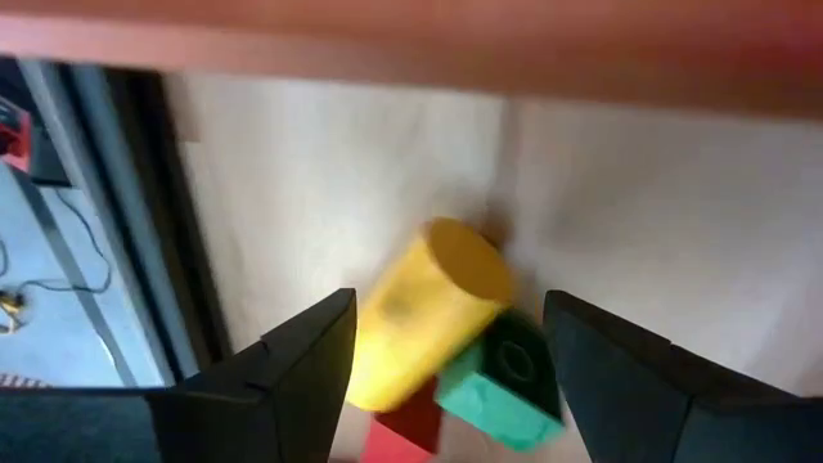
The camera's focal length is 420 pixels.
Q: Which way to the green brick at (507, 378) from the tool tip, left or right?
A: right
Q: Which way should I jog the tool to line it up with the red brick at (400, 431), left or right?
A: left
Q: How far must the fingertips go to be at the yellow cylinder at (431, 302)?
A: roughly 1.0 centimeters
